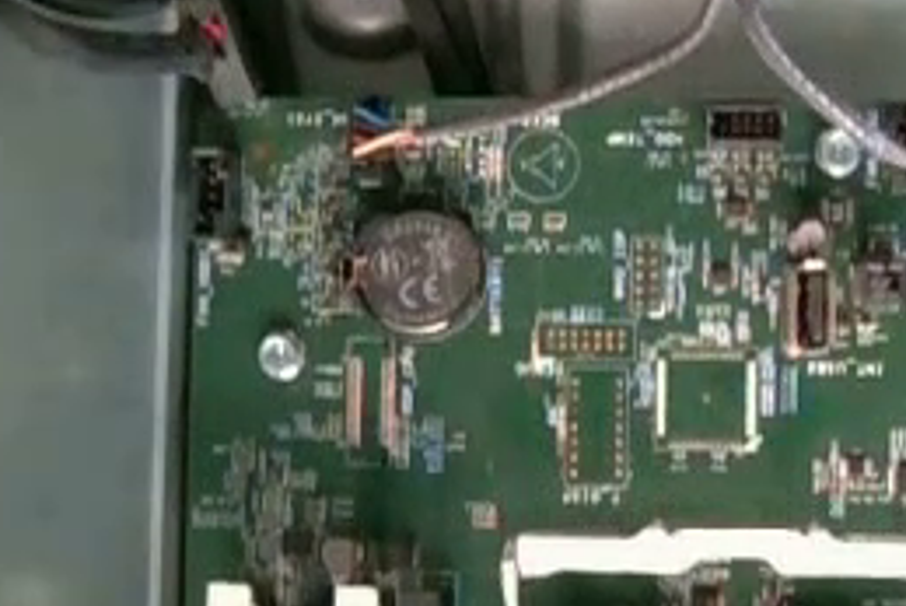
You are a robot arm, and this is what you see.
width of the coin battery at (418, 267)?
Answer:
2.2 cm
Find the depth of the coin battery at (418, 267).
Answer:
23.1 cm
